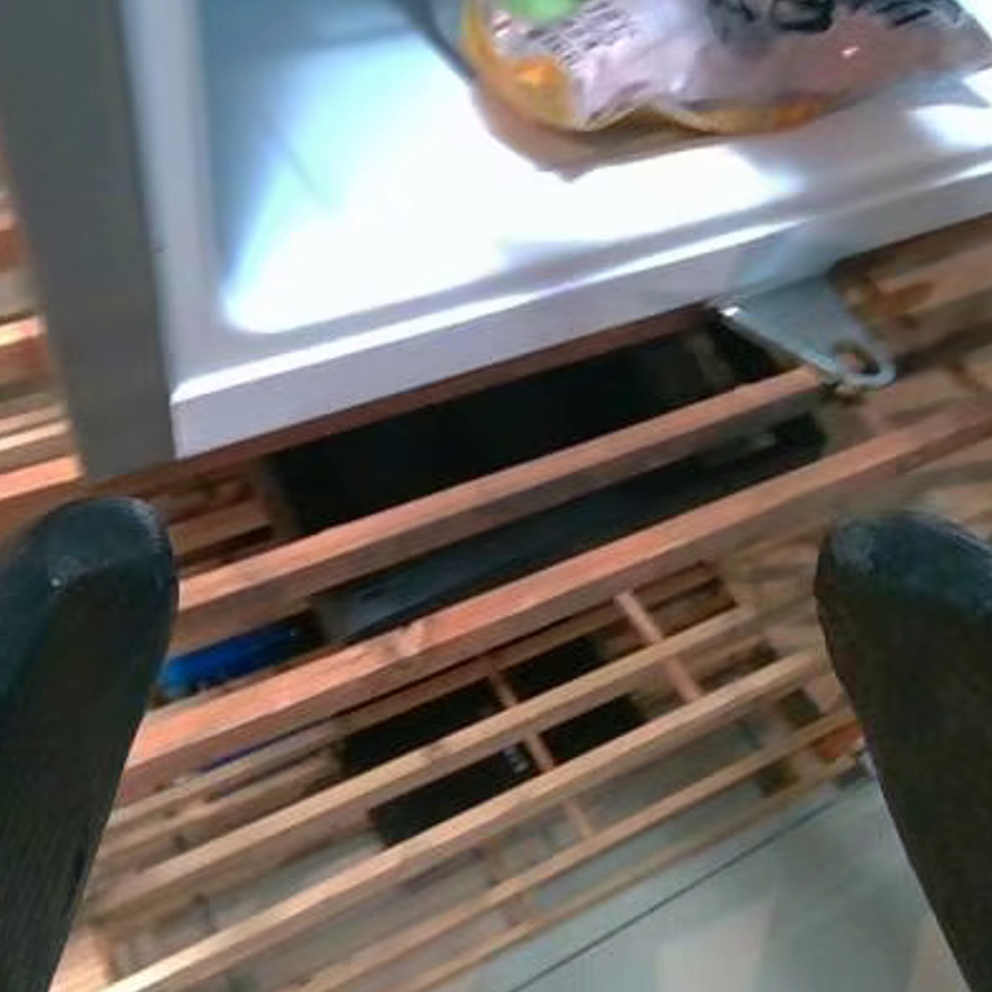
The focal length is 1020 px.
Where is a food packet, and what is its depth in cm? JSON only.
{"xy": [690, 16], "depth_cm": 25.6}
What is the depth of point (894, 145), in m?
0.293
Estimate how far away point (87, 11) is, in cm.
14.3
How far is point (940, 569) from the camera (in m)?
0.082
